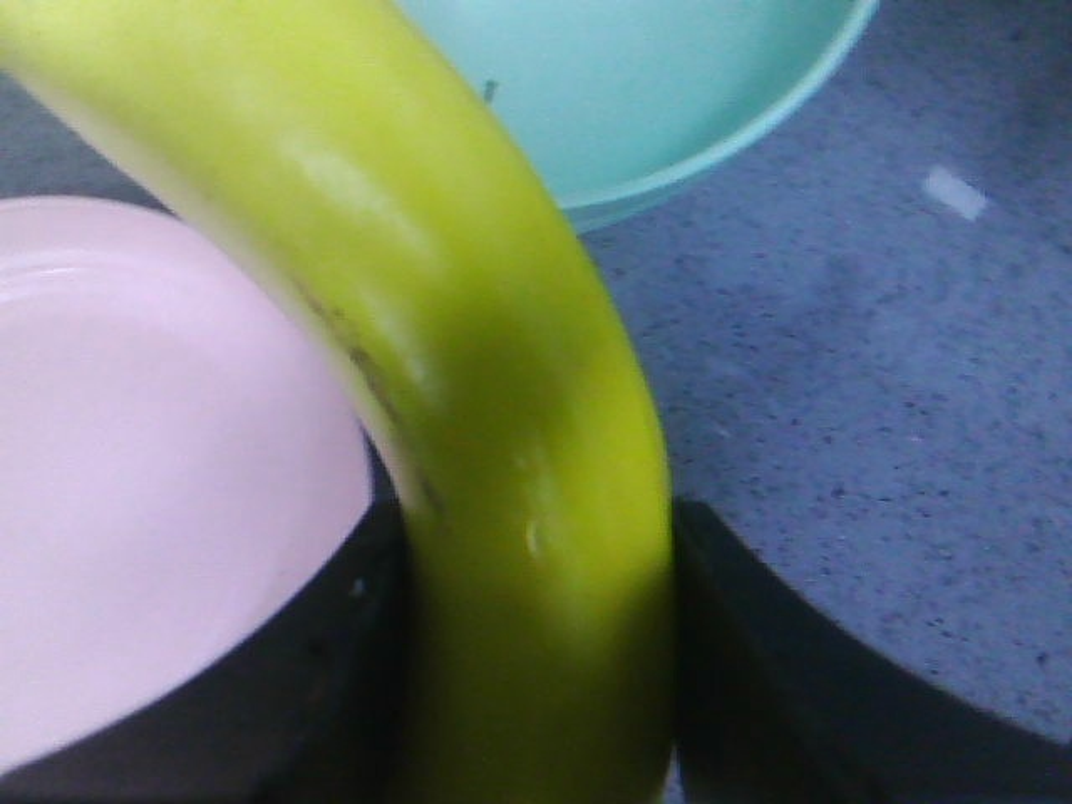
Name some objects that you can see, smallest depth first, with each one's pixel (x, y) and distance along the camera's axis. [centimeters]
1. pink plate: [180, 458], 25.3 cm
2. teal bowl: [617, 106], 28.4 cm

